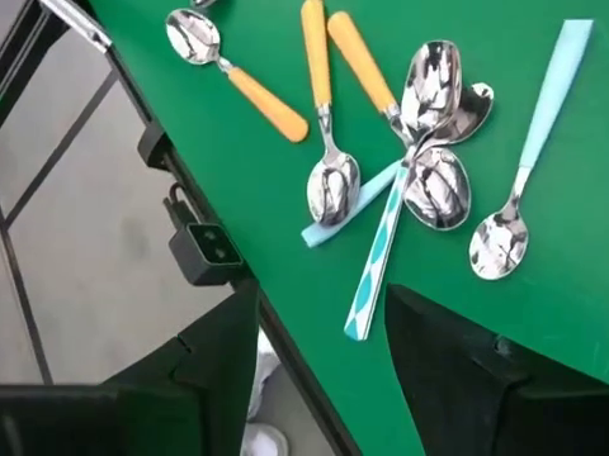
distance camera to the pale blue spoon at (x=544, y=122): 9.3 inches.
up-down alignment to the pale blue spoon at (x=544, y=122), tool frame: Up 1.2 inches.
the pale blue spoon at (x=544, y=122) sideways distance from gripper: Right 5.6 inches.
